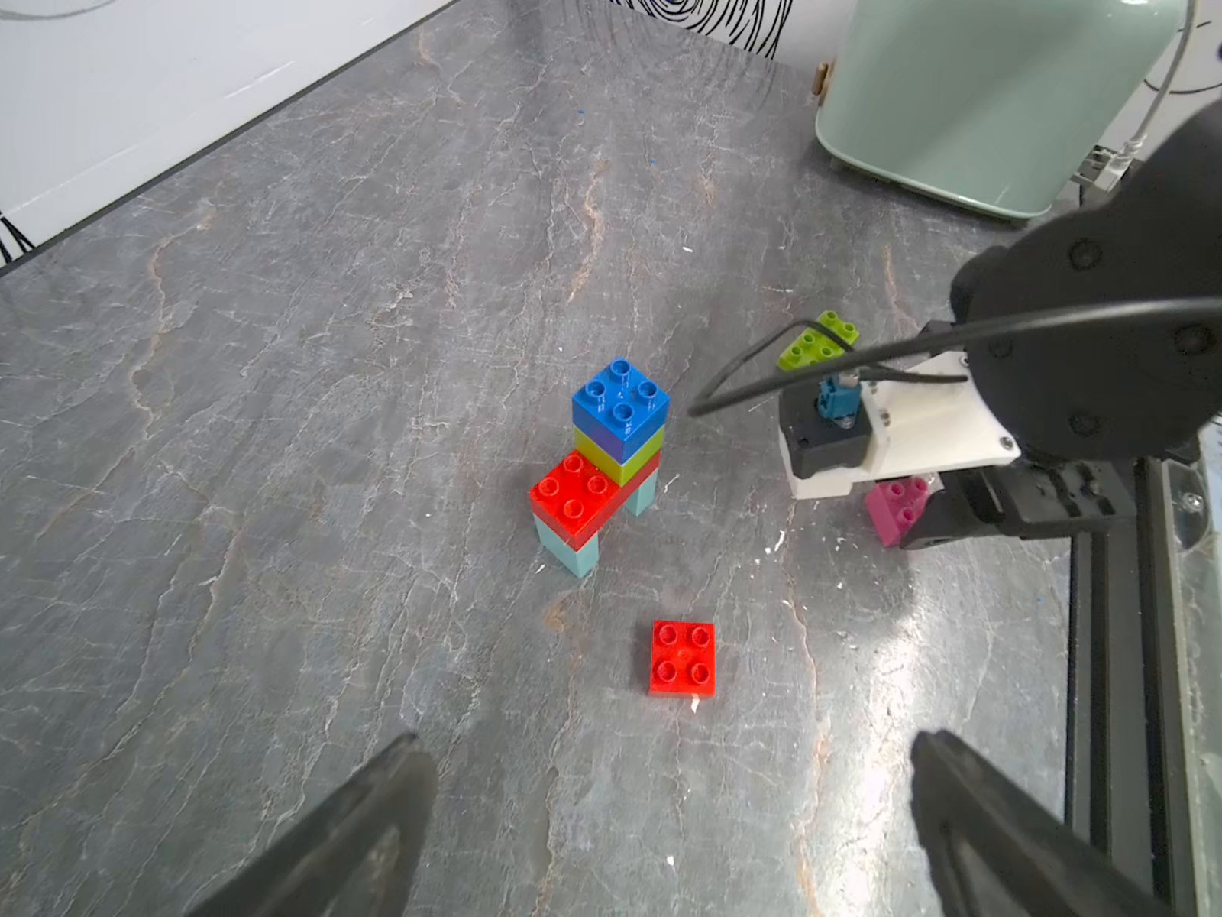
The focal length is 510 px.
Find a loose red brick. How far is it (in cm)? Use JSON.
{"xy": [681, 658], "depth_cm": 25.2}
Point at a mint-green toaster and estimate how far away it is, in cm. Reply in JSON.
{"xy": [974, 103], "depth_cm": 41.3}
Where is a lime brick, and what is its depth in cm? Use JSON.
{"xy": [815, 341], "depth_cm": 37.5}
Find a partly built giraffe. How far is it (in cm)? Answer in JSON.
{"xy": [600, 468], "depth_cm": 25.0}
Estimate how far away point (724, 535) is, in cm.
30.7
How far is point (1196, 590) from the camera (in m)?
0.318
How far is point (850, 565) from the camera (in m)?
0.307
